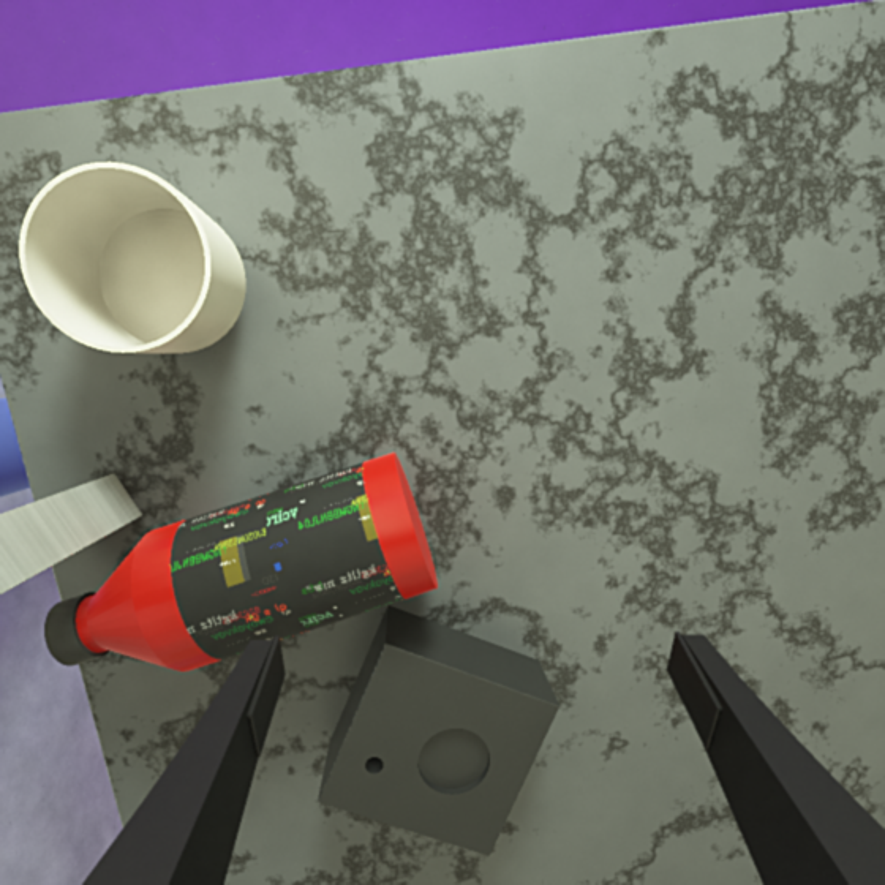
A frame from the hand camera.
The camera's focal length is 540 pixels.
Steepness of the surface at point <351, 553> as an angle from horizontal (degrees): 6 degrees
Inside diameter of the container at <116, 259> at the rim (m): 0.068 meters
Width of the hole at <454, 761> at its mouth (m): 0.035 meters
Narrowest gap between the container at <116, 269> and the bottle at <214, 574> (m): 0.074 meters
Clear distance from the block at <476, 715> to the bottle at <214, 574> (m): 0.017 meters
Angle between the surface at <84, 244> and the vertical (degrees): 2 degrees
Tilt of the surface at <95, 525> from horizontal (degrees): 90 degrees
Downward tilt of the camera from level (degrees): 81 degrees
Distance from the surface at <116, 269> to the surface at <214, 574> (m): 0.155 meters
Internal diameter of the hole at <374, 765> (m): 0.009 meters
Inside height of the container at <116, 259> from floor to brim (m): 0.050 meters
